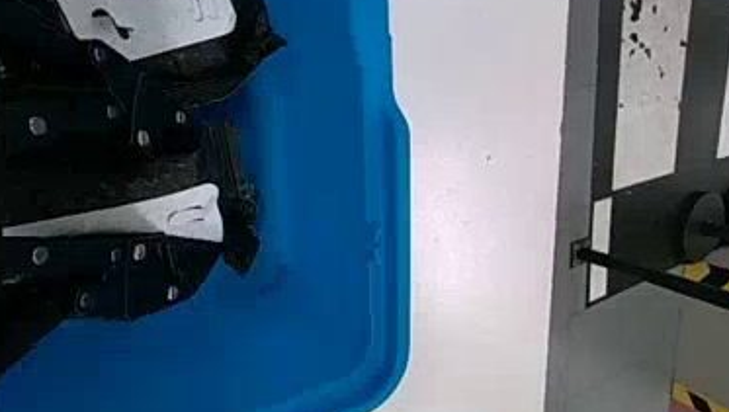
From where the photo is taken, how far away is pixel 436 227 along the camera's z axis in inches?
10.51

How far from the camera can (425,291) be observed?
27.3 cm

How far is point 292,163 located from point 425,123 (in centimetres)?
8.9

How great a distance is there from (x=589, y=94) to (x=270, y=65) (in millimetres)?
1507

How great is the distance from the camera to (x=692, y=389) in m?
2.041

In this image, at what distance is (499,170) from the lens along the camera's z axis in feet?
0.925

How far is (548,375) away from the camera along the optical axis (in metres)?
1.639

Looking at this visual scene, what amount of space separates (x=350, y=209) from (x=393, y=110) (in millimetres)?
43

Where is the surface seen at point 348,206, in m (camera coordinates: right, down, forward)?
(-0.006, 0.000, 0.171)

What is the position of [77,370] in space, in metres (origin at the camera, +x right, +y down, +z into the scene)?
(-0.118, 0.067, 0.170)

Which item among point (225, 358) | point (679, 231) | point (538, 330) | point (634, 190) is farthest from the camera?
point (679, 231)

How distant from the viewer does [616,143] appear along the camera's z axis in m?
1.547

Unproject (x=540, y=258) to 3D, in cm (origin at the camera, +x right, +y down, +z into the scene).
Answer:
(13.3, 4.0, 32.0)

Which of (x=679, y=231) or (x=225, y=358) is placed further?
(x=679, y=231)

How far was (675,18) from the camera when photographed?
5.110 ft

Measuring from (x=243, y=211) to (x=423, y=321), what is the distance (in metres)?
0.148

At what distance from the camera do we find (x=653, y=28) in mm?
1513

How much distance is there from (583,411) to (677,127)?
124.2cm

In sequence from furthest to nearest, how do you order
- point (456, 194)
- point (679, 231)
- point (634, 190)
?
point (679, 231) > point (634, 190) > point (456, 194)

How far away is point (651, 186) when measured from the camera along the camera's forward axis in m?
1.709

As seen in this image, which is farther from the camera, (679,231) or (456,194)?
(679,231)

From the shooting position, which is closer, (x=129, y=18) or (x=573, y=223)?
(x=129, y=18)

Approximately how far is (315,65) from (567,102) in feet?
4.680
